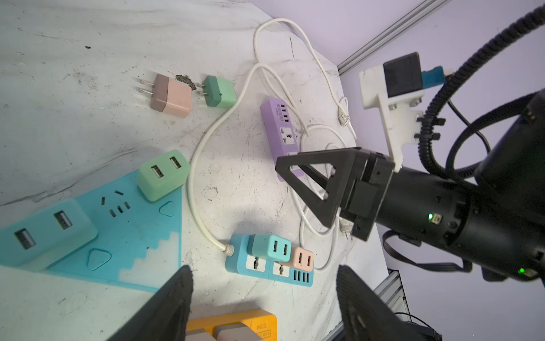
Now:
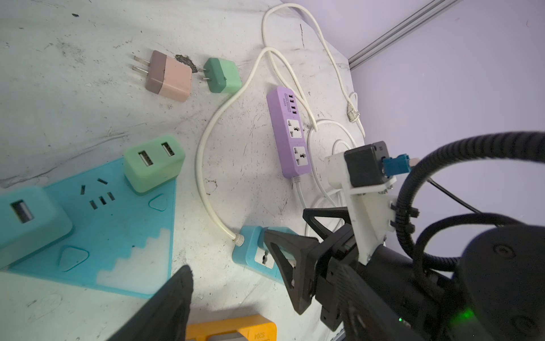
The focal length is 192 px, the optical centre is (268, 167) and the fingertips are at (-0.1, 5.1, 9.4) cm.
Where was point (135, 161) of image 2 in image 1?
[149, 174]
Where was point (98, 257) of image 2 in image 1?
[119, 257]
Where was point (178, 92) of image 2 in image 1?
[179, 109]
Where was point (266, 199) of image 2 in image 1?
[263, 202]
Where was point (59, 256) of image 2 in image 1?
[87, 257]
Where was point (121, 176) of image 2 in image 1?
[134, 187]
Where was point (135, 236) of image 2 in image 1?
[149, 239]
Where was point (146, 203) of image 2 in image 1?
[157, 210]
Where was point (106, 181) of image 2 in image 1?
[122, 192]
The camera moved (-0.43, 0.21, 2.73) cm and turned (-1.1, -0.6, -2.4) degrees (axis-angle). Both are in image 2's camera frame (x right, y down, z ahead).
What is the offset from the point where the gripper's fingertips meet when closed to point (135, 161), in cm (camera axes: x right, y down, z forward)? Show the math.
Same point in image 1: (149, 174)
Lens distortion: small
Without the rotation = (149, 174) rotated by (1.1, 0.6, 2.4) degrees = (152, 165)
Shift in x = 152 - 135 = 17 px
Pixels from centre = 152 - 268 = -116 px
Depth = (focal length * move right - pixels from centre * move ahead) / shift = (192 * (-0.43) - (-116) * 2.73) / 17 = (-82.56 - (-316.68)) / 17 = 234.12 / 17 = 13.8 cm
Right of the camera = (x - centre x) * depth / focal length = (135 - 268) * 13.8 / 192 = -9.6 cm
Down from the camera = (y - centre y) * depth / focal length = (161 - 167) * 13.8 / 192 = -0.4 cm
From the fingertips = (right, down, depth) - fingertips = (-9.6, -0.4, 13.8) - (-0.1, 5.1, 9.4) = (-9.5, -5.5, 4.4) cm
Would closing now pinch that exact spot? no
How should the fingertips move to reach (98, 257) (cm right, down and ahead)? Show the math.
Same point in image 1: (119, 257)
Lens distortion: small
Without the rotation = (119, 257) rotated by (1.1, 0.6, 2.4) degrees = (120, 246)
Shift in x = 120 - 98 = 22 px
Pixels from centre = 120 - 268 = -148 px
Depth = (focal length * move right - pixels from centre * move ahead) / shift = (192 * (-0.43) - (-148) * 2.73) / 22 = (-82.56 - (-404.04)) / 22 = 321.48 / 22 = 14.6 cm
Right of the camera ~ -13.0 cm
Down from the camera ~ 6.4 cm
From the fingertips = (right, down, depth) - fingertips = (-13.0, 6.4, 14.6) - (-0.1, 5.1, 9.4) = (-12.9, 1.3, 5.2) cm
Would closing now pinch that exact spot? no
